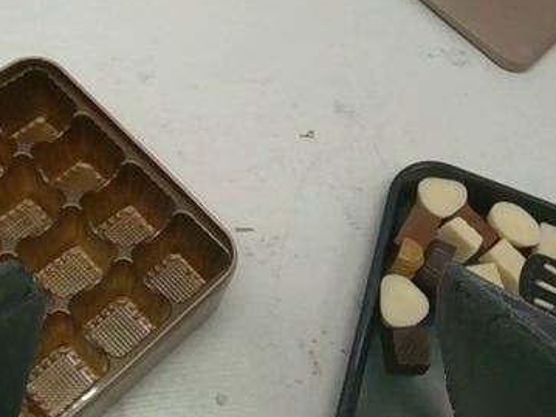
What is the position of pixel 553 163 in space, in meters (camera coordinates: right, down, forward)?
(0.214, -0.035, 0.526)

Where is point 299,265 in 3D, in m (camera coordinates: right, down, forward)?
(0.014, 0.037, 0.437)

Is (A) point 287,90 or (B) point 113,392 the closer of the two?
(B) point 113,392

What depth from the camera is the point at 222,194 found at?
1.470 ft

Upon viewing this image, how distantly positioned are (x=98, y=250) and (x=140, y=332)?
0.053 m

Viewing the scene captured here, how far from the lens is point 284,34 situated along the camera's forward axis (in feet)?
1.717

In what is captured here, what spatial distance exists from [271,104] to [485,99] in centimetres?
17.8

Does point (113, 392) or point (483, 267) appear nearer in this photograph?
point (113, 392)

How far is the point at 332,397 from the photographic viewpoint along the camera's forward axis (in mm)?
403

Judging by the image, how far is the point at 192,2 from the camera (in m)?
0.518

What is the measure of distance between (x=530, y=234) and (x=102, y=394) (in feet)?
1.002

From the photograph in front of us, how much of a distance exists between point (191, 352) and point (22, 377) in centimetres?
26.4

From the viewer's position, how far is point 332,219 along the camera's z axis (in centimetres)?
45.9

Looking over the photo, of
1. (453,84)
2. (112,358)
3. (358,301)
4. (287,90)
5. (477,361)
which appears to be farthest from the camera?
(453,84)

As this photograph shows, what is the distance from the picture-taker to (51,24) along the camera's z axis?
0.478 meters

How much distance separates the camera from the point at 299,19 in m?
0.534

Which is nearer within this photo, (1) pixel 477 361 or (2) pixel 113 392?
(1) pixel 477 361

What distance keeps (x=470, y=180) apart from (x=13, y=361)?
1.289 feet

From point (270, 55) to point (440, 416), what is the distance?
0.927 feet

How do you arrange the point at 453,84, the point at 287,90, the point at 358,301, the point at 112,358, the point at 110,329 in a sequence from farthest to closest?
1. the point at 453,84
2. the point at 287,90
3. the point at 358,301
4. the point at 110,329
5. the point at 112,358

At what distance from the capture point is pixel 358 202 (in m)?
0.470

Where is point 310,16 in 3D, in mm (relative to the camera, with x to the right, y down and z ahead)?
(26, -155, 539)

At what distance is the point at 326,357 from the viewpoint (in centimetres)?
41.3
